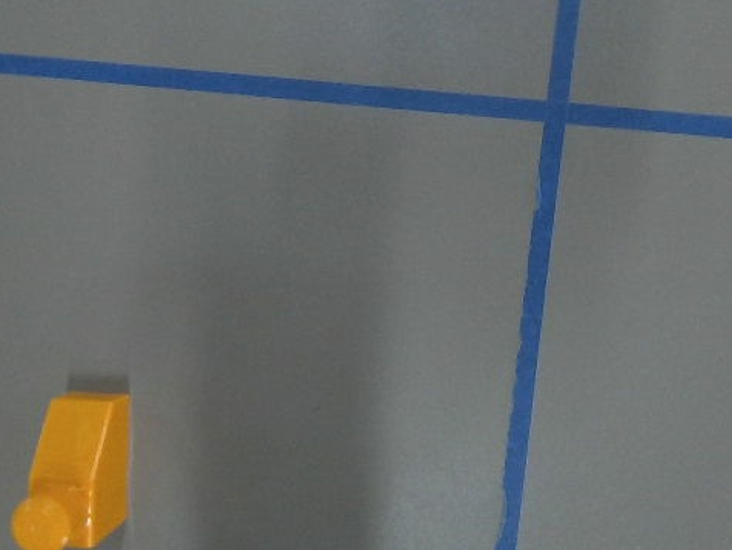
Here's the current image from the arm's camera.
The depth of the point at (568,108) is 13.2 in.
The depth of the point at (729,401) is 13.2 in.
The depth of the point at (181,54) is 13.7 in.
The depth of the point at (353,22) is 13.4 in.
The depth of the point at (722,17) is 12.9 in.
